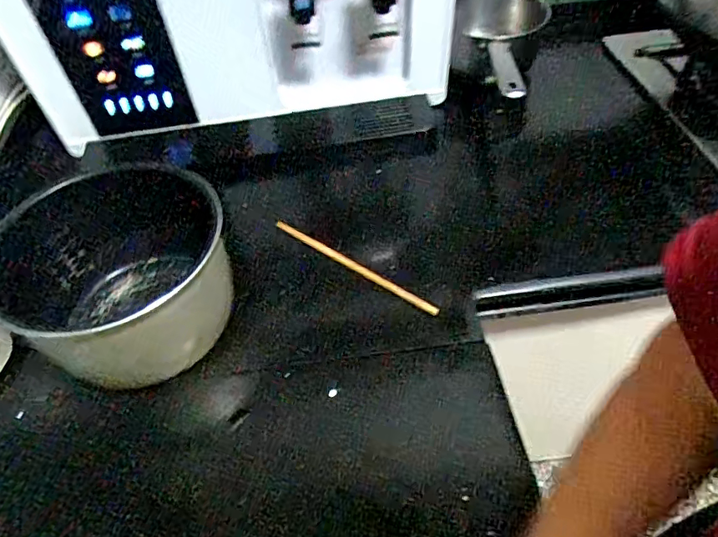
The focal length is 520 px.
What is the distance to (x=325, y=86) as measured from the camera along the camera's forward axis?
0.759 m

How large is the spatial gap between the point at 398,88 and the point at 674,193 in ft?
1.442

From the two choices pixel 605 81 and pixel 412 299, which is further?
pixel 605 81

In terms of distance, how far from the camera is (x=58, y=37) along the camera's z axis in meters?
0.639

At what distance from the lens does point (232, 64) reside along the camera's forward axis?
71.2cm

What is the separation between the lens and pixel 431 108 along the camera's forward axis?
0.801m

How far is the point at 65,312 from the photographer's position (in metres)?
0.572

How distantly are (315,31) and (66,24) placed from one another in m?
0.302

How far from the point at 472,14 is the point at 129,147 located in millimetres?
622

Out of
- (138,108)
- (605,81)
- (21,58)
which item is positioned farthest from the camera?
(605,81)

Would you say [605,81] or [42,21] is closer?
[42,21]

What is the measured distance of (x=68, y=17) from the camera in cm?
62.6

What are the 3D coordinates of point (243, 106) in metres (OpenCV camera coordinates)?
(-0.169, -0.237, 0.757)

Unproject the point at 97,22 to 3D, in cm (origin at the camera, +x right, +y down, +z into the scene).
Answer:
(-32.0, -30.1, 63.5)

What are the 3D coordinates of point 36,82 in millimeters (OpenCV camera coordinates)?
(-416, -241, 670)

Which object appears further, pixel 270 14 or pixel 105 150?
pixel 105 150

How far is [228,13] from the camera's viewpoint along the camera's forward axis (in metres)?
0.660

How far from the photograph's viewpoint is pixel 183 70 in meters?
0.703

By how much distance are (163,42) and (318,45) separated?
7.87 inches

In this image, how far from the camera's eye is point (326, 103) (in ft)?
2.560

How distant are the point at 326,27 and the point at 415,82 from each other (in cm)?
16.1

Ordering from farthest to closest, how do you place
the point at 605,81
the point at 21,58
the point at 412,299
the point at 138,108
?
1. the point at 605,81
2. the point at 138,108
3. the point at 21,58
4. the point at 412,299

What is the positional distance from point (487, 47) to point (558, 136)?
169 mm
